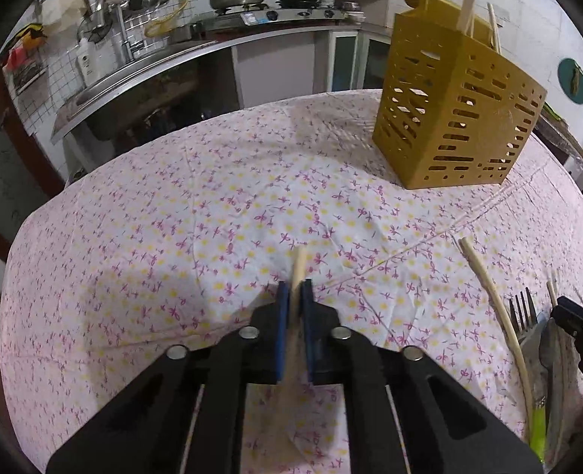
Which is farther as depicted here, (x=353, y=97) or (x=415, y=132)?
(x=353, y=97)

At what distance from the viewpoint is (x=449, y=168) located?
0.152 meters

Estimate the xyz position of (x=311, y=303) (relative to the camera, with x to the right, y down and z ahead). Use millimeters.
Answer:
(9, 29, 99)

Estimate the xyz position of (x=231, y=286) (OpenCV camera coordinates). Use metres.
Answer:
(-0.034, 0.028, 0.127)

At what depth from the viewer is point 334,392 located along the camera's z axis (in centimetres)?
9.7

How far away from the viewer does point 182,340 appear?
0.360 feet

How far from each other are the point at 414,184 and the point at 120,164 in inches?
11.50

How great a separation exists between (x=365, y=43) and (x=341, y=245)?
1.440 m

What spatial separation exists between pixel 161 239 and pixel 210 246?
1.55 inches

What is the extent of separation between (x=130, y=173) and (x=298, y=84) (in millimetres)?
1076

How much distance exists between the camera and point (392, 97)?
0.509 feet

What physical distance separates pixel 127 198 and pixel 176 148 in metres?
0.071

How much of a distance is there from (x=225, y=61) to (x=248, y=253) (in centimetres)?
78.3

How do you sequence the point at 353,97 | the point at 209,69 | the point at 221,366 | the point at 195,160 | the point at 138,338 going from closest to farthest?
the point at 221,366, the point at 138,338, the point at 195,160, the point at 353,97, the point at 209,69

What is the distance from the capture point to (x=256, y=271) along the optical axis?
0.433ft

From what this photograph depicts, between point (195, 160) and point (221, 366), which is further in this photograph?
point (195, 160)

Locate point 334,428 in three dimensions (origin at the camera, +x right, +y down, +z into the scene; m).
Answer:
(0.021, 0.097, 0.086)

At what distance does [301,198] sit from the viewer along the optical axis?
160 mm

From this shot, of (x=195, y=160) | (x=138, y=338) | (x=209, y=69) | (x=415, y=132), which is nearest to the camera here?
(x=138, y=338)

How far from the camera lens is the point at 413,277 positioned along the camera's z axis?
129 millimetres

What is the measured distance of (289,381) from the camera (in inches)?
3.97

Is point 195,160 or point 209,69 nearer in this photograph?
point 195,160

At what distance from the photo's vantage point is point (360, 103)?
0.795 ft
